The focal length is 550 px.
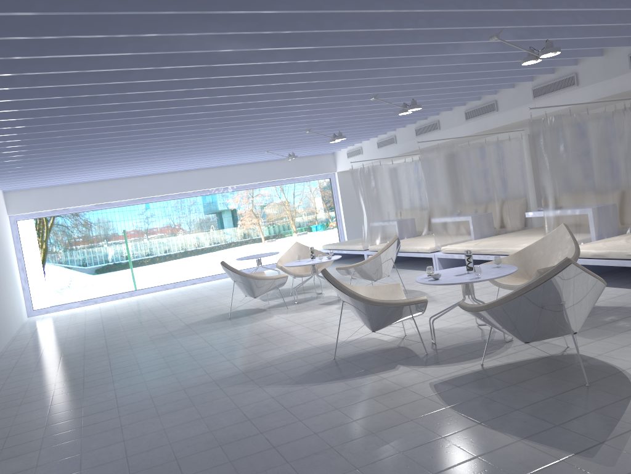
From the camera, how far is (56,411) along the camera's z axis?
428 centimetres

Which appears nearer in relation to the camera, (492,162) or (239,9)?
(239,9)

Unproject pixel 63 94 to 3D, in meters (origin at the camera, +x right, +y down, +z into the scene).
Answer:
(-2.03, -1.14, 4.39)

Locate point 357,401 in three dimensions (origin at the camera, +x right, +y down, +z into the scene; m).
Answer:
(0.27, 1.05, 3.51)

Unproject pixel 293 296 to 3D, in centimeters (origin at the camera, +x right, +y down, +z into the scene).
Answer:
(-34, 89, 815)

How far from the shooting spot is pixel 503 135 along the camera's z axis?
925cm

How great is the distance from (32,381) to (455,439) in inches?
174

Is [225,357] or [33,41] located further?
[225,357]

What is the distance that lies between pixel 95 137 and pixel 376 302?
4164 mm

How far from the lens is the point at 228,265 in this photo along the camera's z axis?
7092 millimetres

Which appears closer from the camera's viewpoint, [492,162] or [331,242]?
[492,162]

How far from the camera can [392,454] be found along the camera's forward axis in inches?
107

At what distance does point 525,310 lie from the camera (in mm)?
3327

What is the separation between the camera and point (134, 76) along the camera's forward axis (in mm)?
4267

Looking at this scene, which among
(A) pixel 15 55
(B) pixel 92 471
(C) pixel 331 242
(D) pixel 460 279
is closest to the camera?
(B) pixel 92 471

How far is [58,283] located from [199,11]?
35.6ft

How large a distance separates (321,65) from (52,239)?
9.66m

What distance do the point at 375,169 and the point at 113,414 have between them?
7258 mm

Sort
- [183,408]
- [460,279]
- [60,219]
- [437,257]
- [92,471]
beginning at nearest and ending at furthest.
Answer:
[92,471]
[183,408]
[460,279]
[437,257]
[60,219]

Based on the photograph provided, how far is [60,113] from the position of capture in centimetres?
502

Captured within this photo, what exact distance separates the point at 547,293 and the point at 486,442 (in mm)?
1024

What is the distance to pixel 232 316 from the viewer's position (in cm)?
728

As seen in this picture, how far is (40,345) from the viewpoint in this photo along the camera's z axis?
7.31 meters
